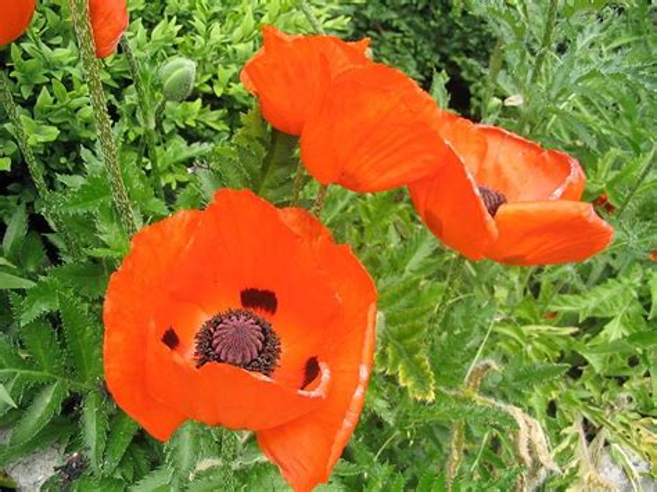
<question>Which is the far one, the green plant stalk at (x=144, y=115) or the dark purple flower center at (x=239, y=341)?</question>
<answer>the green plant stalk</answer>
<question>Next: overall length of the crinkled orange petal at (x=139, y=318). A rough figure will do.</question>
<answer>80 millimetres</answer>
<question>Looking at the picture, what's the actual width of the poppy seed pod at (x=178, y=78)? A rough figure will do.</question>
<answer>19 millimetres</answer>
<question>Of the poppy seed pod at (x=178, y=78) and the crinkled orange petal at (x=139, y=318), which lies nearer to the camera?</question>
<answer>the crinkled orange petal</answer>
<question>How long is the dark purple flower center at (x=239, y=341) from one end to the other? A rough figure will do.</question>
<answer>38 millimetres</answer>
